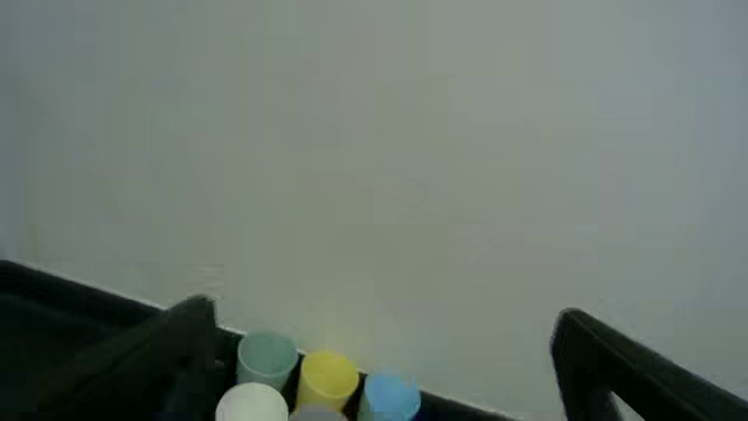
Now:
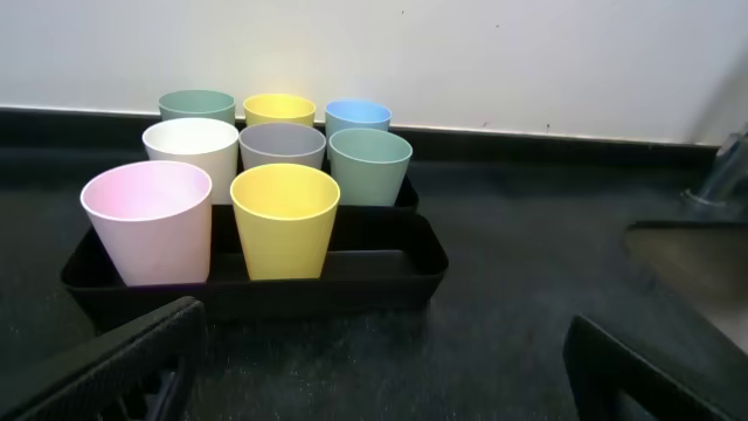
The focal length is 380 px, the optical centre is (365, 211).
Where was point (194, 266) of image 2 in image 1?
out of view
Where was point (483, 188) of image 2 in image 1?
out of view
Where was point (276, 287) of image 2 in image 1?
out of view
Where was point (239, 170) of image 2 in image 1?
out of view
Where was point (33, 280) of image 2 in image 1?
out of view
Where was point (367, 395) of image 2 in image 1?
out of view
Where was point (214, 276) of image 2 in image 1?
out of view
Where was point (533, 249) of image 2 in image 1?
out of view
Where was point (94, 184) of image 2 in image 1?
out of view
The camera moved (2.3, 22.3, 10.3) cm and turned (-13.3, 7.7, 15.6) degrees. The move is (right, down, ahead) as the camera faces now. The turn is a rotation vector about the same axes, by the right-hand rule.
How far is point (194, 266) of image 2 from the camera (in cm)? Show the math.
Match in image 1: out of view, so can't triangulate
Depth ≈ 26.7 cm
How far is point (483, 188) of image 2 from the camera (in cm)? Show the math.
Match in image 1: out of view, so can't triangulate
Depth ≈ 48.3 cm
